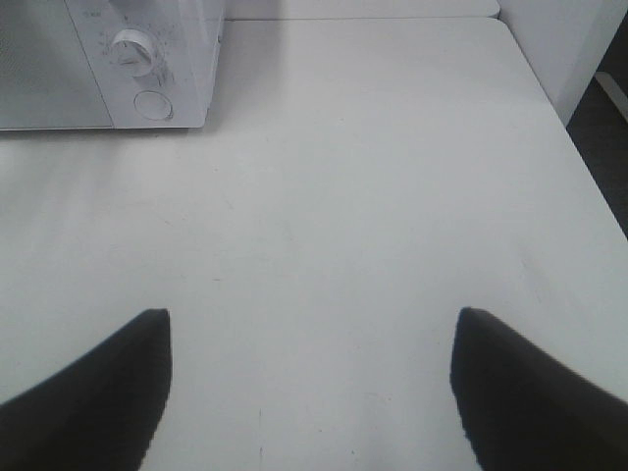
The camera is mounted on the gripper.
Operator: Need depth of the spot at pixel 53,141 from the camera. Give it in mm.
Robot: I'd estimate 521 millimetres.
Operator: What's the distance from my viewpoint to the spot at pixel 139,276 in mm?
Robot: Estimated at 415 millimetres.
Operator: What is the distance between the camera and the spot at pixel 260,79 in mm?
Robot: It's about 594 millimetres away.
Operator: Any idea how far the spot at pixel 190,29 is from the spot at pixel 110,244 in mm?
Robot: Around 207 millimetres.
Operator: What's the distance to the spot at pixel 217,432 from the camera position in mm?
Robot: About 337 millimetres from the camera.
